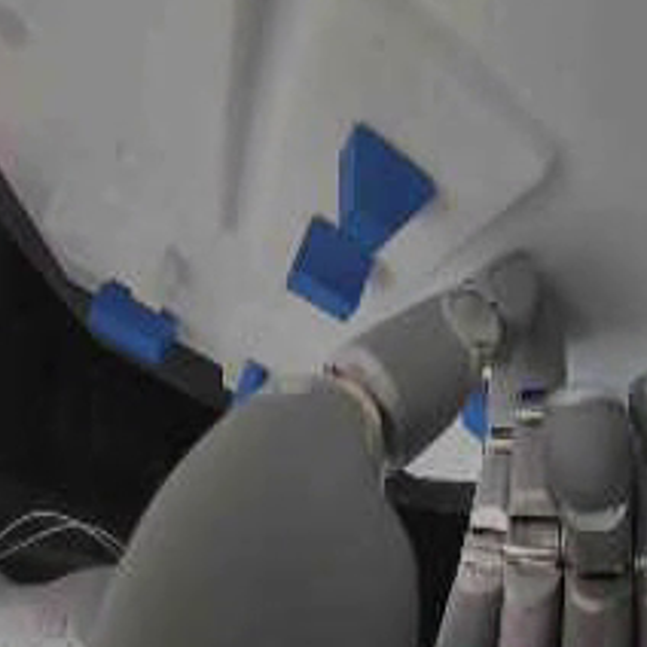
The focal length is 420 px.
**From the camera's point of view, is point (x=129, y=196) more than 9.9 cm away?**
Yep.

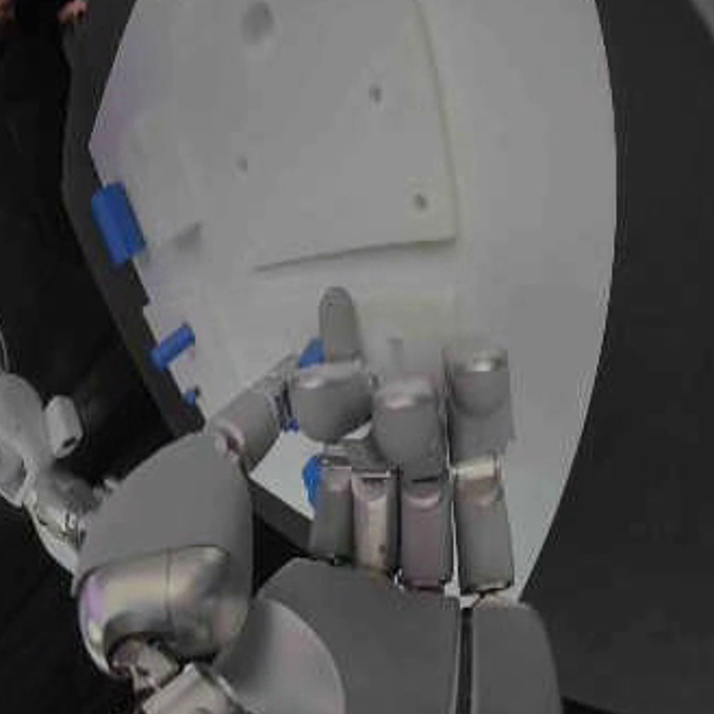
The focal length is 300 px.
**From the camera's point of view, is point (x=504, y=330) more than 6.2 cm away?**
Yep.

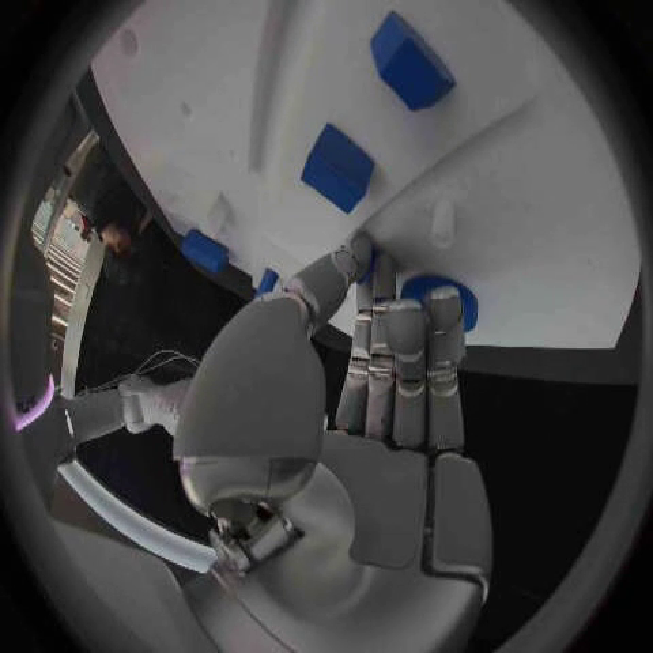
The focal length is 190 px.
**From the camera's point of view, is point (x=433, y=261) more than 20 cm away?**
Nope.

